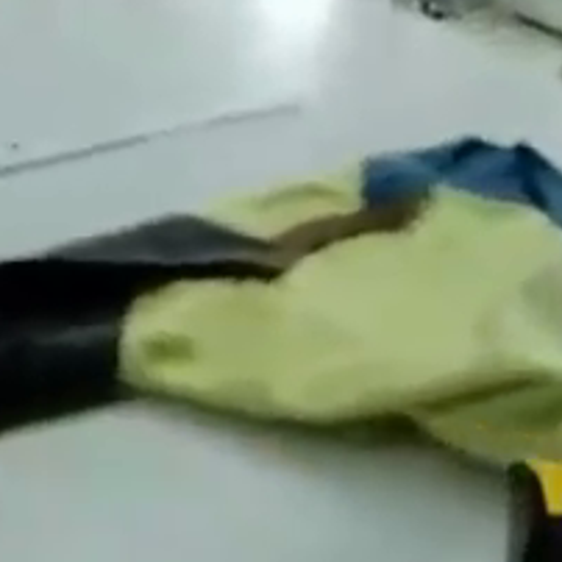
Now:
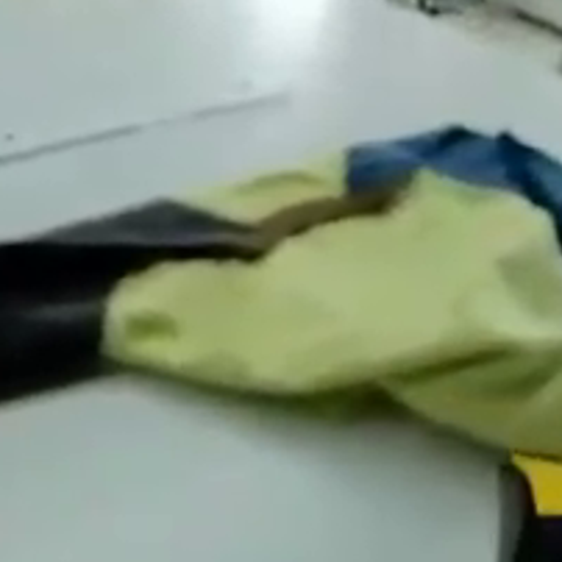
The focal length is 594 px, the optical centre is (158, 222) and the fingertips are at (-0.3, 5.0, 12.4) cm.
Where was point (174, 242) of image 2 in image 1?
[191, 260]
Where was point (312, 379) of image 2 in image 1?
[337, 407]
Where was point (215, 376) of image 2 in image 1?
[236, 403]
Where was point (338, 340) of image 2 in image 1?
[361, 366]
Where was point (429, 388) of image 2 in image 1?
[455, 416]
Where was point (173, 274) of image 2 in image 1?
[190, 293]
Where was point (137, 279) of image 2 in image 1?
[153, 299]
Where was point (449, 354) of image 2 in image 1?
[476, 383]
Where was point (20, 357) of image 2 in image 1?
[32, 382]
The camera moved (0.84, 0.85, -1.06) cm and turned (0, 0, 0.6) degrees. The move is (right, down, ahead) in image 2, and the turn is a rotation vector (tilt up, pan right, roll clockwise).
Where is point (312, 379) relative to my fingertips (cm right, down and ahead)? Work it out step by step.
Match in image 1: (337, 407)
Lens distortion: too large to triangulate
Depth by eye ≈ 23.3 cm
Right of the camera ≈ 6.4 cm
Down from the camera ≈ 6.5 cm
Offset = (right, down, depth) - fingertips = (6.4, 6.5, 23.3) - (-0.3, 5.0, 12.4) = (6.7, 1.5, 10.9) cm
Between the fingers? no
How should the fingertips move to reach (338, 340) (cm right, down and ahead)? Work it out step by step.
Match in image 1: (361, 366)
Lens distortion: too large to triangulate
Depth by eye ≈ 24.4 cm
Right of the camera ≈ 7.7 cm
Down from the camera ≈ 5.1 cm
Offset = (right, down, depth) - fingertips = (7.7, 5.1, 24.4) - (-0.3, 5.0, 12.4) = (8.0, 0.1, 12.0) cm
Between the fingers? no
